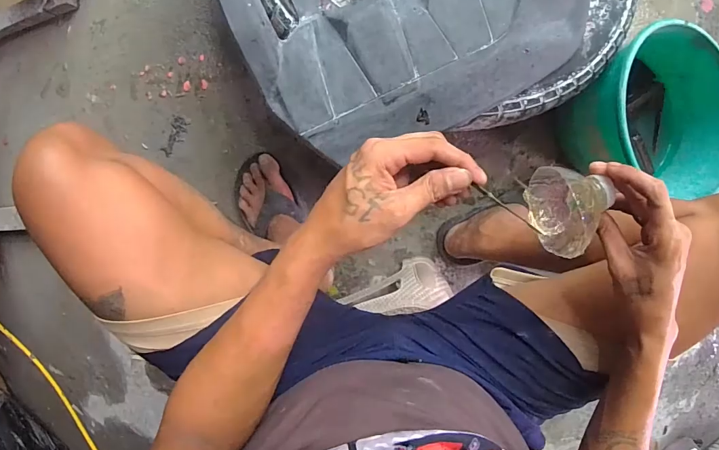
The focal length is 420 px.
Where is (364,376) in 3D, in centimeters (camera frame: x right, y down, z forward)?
(0.3, 13.8, 36.3)

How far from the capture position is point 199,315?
0.364 metres

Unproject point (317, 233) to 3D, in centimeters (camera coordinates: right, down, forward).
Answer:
(-3.1, 0.7, 31.0)

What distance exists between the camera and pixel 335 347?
17.15 inches

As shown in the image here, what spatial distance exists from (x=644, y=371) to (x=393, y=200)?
10.54 inches

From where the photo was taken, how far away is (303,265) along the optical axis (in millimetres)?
317

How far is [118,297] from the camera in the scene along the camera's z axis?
12.69 inches

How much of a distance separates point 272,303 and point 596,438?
333mm

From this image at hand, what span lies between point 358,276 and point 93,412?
2.648 ft

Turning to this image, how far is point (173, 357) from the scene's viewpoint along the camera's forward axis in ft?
1.247

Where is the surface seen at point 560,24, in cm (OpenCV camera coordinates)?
(24.4, -23.6, 41.8)

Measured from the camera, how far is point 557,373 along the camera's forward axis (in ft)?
1.247

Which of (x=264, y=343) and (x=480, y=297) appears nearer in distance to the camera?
(x=264, y=343)

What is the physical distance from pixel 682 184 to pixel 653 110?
0.529ft

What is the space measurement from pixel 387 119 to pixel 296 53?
12.5cm

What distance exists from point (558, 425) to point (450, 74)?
0.814 meters

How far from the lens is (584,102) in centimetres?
54.5

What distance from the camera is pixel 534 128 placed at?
68.3cm

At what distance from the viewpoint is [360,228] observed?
0.304 m
